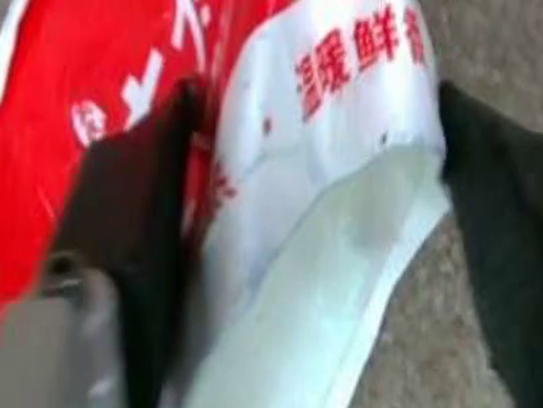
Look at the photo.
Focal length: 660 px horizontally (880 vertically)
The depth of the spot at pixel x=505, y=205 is 9.8 centimetres.
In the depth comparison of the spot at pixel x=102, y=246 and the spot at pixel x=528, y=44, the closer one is the spot at pixel x=102, y=246.
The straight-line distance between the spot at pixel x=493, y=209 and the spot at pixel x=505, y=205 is 0.5 centimetres.
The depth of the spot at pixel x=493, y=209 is 10.2 centimetres.
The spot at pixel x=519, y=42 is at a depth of 13.4 centimetres.
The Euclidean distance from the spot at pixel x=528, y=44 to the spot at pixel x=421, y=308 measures 4.8 centimetres.
